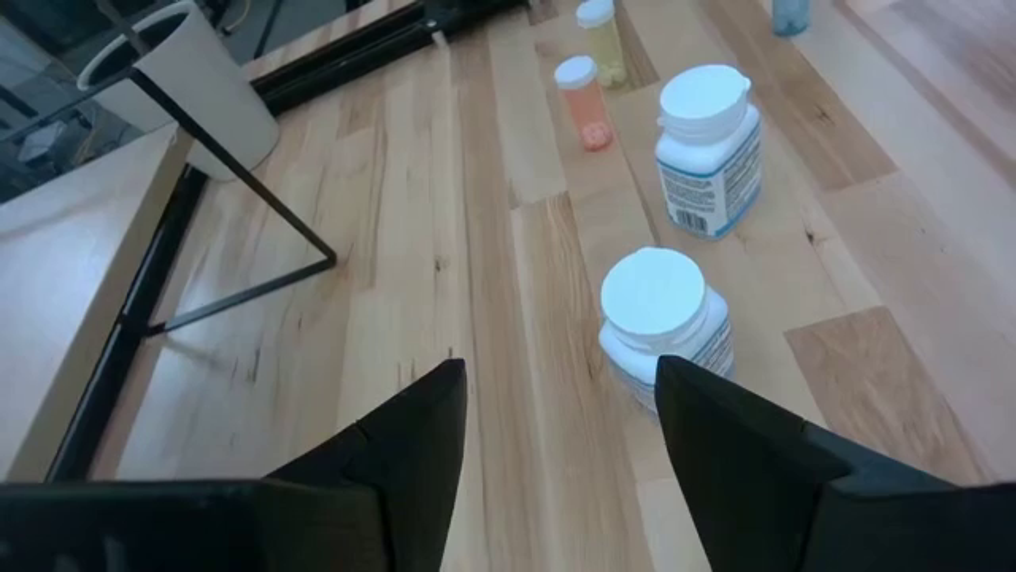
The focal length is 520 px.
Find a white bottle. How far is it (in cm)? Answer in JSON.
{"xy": [710, 140], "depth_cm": 24.8}
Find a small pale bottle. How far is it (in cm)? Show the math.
Pixel: (577, 70)
Edge pixels: (570, 60), (605, 147)
Apparent span = √((605 − 570)² + (147 − 60)²) = 94 px
Real span ≈ 6.6 cm
Distance from the camera = focal length × real span ÷ apparent span = 520 × 6.6 ÷ 94 = 36.5 cm
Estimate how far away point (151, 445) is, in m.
0.380
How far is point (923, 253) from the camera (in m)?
0.250
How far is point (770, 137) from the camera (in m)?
0.324
